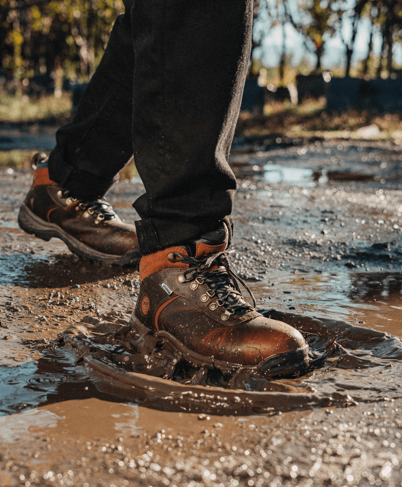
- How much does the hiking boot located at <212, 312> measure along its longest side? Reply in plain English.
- 0.29 m.
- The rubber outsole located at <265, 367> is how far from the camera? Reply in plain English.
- It's about 1.15 m away.
